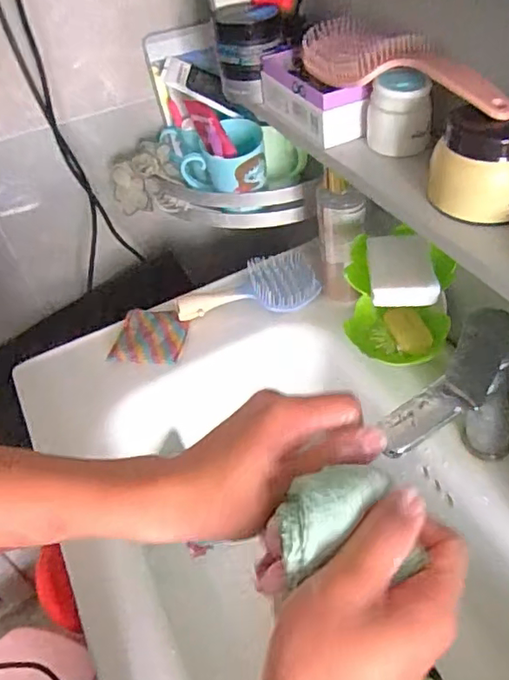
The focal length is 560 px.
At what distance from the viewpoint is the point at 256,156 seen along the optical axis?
26.75 inches

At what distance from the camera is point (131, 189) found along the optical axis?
0.751 meters

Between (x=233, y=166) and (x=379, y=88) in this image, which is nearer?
(x=379, y=88)

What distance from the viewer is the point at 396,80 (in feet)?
1.456

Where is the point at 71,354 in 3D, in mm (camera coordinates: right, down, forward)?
(-226, 14, 737)

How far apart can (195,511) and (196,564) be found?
338 millimetres

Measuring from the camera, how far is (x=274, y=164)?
0.746 metres

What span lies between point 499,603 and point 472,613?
30 millimetres

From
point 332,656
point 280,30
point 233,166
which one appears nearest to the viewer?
point 332,656

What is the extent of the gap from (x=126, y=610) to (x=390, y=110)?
0.482 meters

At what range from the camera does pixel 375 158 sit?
18.73 inches

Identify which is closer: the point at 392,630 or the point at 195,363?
the point at 392,630

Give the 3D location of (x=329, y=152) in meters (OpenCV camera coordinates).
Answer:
(0.070, -0.173, 0.496)

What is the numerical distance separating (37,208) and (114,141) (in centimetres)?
14.7

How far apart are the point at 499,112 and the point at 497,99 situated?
0.012 metres

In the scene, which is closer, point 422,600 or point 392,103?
point 422,600

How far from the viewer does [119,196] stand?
0.765 m

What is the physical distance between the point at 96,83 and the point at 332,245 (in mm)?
384

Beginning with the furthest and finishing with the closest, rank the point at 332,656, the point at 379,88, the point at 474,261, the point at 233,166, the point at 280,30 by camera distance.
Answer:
the point at 233,166
the point at 280,30
the point at 379,88
the point at 474,261
the point at 332,656

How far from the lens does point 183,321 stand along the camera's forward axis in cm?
73.1

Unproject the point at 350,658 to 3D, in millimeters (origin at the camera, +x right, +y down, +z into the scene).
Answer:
(41, 132, 244)

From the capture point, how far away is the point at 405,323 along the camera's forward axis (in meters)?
0.645

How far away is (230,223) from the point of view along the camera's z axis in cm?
76.4
